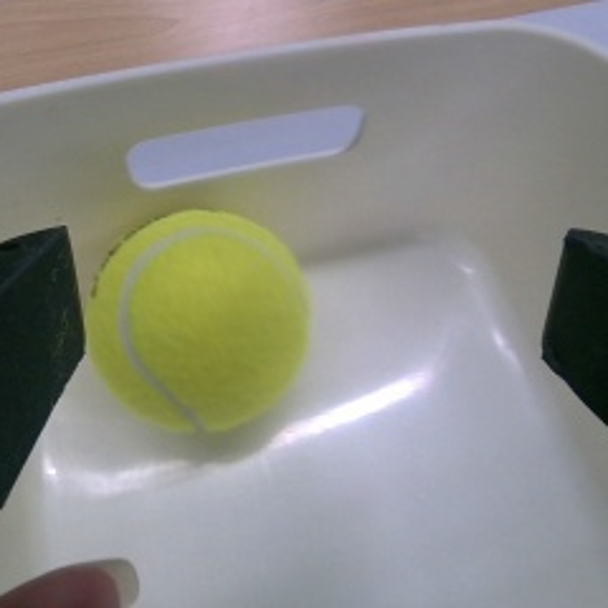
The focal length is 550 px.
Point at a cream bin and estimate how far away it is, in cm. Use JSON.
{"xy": [452, 153], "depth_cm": 18.3}
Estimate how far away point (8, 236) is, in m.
0.159
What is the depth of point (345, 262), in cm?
21.5
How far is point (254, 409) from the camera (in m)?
0.162
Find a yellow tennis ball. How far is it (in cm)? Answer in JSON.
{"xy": [201, 320], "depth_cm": 14.1}
